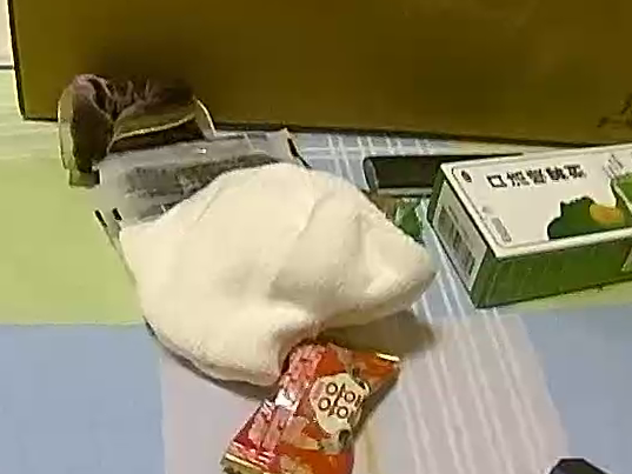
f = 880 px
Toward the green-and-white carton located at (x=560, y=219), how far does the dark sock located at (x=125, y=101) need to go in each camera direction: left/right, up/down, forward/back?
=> Right by 18 centimeters / down by 5 centimeters / back by 3 centimeters
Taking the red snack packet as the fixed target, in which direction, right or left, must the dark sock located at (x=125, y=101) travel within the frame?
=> Right
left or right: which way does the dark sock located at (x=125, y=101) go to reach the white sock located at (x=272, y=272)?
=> Right
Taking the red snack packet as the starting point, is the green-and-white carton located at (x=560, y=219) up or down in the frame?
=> Up
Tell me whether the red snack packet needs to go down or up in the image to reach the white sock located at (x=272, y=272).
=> Up
